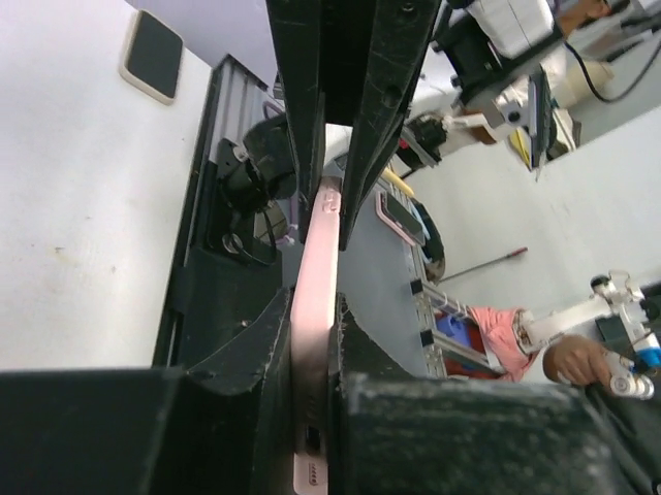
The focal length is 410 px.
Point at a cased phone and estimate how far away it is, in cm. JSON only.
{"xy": [150, 66], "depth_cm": 53.9}
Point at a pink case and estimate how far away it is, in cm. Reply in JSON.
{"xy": [313, 304], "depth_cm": 11.4}
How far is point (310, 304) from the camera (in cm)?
11.4
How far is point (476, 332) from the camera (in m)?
0.976
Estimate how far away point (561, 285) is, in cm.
207.1
